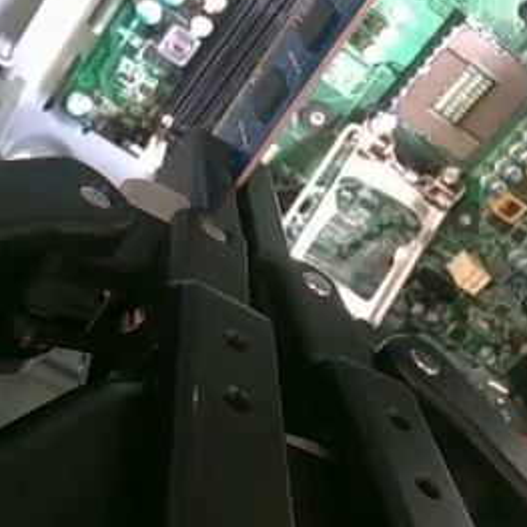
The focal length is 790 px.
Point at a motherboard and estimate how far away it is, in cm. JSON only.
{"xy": [507, 27], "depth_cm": 27.2}
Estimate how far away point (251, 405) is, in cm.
8.2
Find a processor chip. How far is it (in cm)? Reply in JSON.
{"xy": [473, 87], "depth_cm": 28.2}
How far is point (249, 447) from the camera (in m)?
0.08
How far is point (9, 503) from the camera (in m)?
0.07
